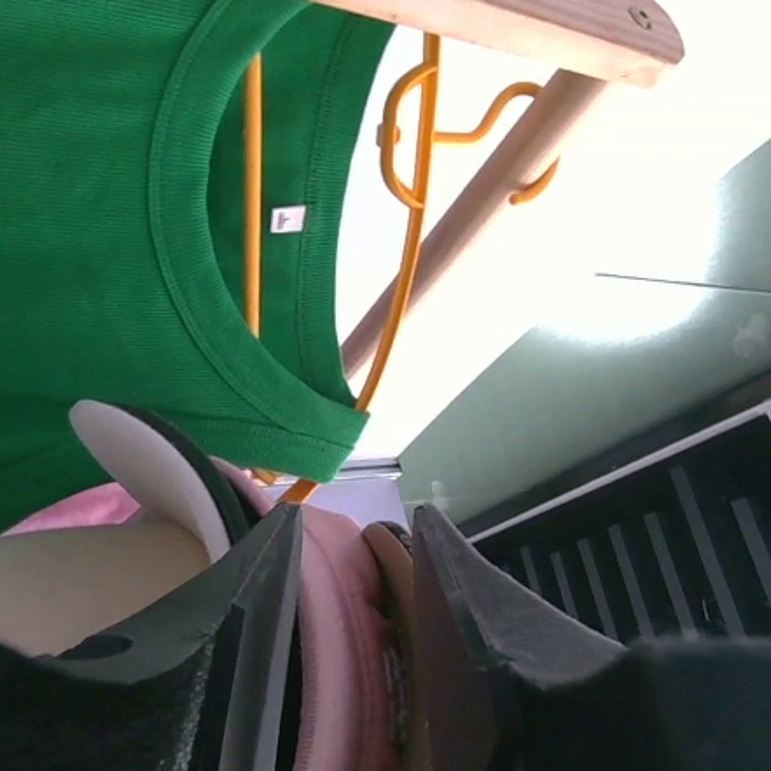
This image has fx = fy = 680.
L/R offset to the green shirt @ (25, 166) from the tips (meters)? Answer in JSON. Positive means right.
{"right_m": -0.114}

Determine if the end effector, advanced 0.063 metres along its pointing direction, would still be short of the green shirt. Answer in JSON.
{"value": true}

